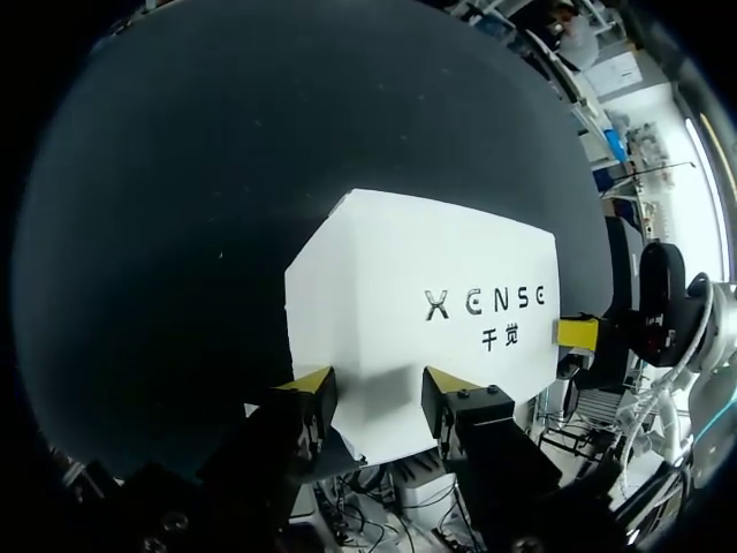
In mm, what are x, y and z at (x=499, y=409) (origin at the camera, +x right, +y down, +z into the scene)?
(40, 42, 66)

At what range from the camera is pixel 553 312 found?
0.18 m

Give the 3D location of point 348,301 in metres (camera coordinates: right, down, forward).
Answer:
(-0.014, 0.007, 0.111)

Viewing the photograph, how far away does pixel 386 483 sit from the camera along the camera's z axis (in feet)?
2.64

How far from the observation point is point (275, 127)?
13.4 cm

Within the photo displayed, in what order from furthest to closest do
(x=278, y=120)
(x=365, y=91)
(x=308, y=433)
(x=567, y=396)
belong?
(x=567, y=396)
(x=365, y=91)
(x=278, y=120)
(x=308, y=433)

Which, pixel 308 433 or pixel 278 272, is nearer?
pixel 308 433

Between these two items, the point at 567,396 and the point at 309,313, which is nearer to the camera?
the point at 309,313

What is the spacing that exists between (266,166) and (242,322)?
0.10 meters

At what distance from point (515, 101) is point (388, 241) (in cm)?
37.9

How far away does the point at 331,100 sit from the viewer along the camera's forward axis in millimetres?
150

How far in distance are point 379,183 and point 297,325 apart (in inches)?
4.35

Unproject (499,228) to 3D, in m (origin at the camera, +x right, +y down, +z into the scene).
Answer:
(0.082, -0.039, 0.149)

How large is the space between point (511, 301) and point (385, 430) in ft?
0.39

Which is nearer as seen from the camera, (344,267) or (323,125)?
(344,267)

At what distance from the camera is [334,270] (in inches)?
4.59

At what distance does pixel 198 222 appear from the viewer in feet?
0.38

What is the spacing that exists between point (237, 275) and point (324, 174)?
86mm

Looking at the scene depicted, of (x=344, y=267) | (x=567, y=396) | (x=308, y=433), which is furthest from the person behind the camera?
(x=567, y=396)

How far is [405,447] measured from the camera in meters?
0.11

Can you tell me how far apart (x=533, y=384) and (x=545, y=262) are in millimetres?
106

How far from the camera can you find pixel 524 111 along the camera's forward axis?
0.883 feet

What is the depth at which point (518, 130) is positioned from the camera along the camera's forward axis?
0.25m
